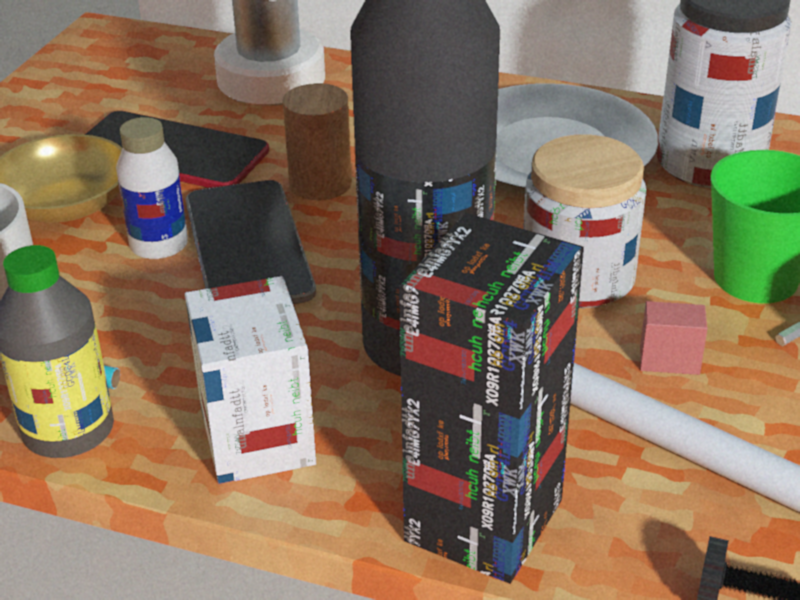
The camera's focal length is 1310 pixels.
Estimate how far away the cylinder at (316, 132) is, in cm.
102.8
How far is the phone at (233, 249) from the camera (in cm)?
99.2
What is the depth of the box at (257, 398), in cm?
79.8
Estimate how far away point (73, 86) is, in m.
1.205
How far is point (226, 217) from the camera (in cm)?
101.5
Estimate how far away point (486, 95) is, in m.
0.763
